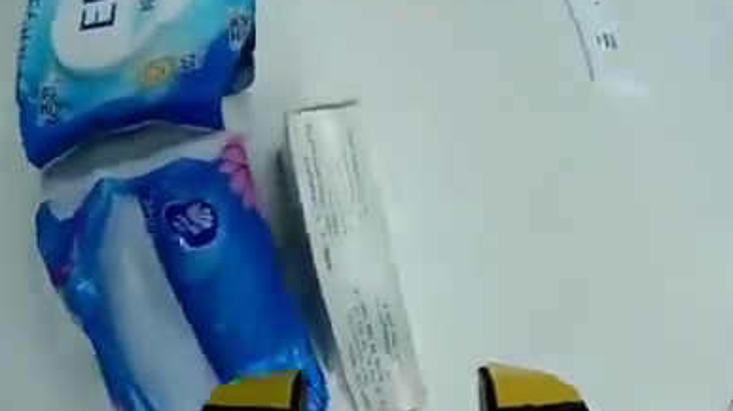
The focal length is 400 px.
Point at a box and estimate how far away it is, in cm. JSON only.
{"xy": [326, 163], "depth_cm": 13.0}
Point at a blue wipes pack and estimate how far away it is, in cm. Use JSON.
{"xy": [161, 258], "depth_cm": 11.1}
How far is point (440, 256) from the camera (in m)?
0.21
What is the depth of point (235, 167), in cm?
13.7
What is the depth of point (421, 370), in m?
0.20
